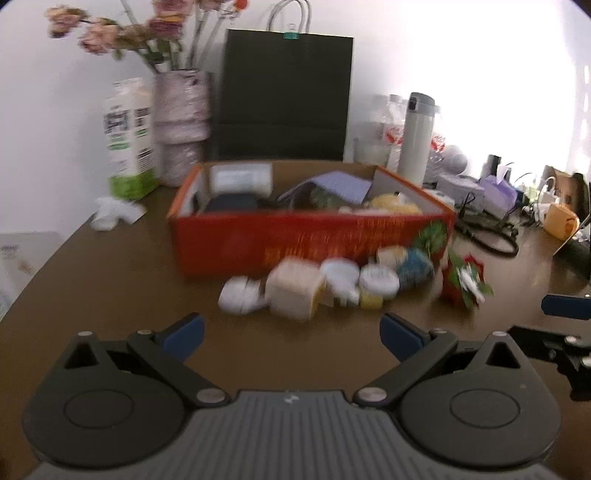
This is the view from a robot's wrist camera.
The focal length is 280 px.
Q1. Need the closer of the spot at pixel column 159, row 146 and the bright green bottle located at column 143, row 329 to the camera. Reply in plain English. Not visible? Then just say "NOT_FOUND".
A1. NOT_FOUND

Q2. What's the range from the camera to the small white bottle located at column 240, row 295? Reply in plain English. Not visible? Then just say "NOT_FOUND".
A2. The distance between the lens and the small white bottle located at column 240, row 295 is 23 cm.

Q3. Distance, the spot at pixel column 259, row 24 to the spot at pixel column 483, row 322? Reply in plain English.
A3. A string stretched from the spot at pixel column 259, row 24 to the spot at pixel column 483, row 322 would measure 67 cm.

